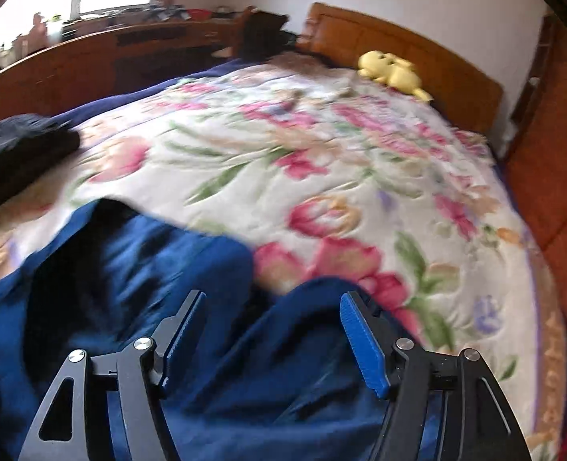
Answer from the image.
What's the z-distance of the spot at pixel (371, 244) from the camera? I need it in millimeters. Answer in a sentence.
The camera sees the spot at pixel (371, 244) at a depth of 347 mm.

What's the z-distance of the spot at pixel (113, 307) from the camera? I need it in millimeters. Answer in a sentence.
The camera sees the spot at pixel (113, 307) at a depth of 195 mm.

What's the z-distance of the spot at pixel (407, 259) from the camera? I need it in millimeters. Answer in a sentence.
The camera sees the spot at pixel (407, 259) at a depth of 343 mm.

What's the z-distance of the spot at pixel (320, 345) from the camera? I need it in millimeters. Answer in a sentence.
The camera sees the spot at pixel (320, 345) at a depth of 220 mm.

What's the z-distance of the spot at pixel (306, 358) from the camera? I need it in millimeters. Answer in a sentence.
The camera sees the spot at pixel (306, 358) at a depth of 210 mm.

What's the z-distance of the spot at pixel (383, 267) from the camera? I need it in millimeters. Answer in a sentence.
The camera sees the spot at pixel (383, 267) at a depth of 324 mm.

